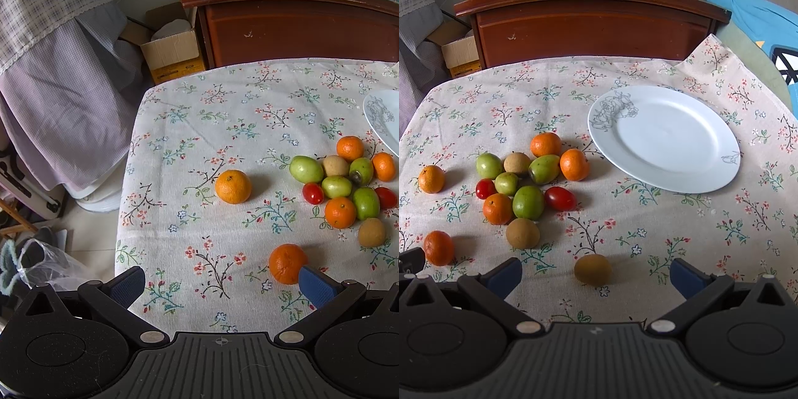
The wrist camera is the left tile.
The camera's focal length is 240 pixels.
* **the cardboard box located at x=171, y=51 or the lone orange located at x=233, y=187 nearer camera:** the lone orange
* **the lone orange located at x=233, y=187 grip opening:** 3.5cm
